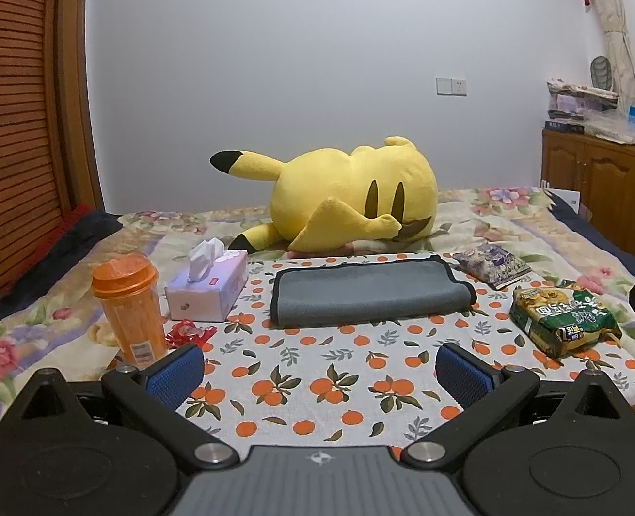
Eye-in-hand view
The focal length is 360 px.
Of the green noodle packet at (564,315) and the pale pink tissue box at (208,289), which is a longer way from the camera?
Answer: The pale pink tissue box
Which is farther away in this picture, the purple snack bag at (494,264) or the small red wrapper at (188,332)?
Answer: The purple snack bag
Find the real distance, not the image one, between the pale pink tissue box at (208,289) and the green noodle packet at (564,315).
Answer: Approximately 504 millimeters
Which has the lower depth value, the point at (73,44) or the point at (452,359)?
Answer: The point at (452,359)
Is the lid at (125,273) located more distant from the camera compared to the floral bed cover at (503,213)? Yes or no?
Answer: No
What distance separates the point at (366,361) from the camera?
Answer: Approximately 423 millimeters
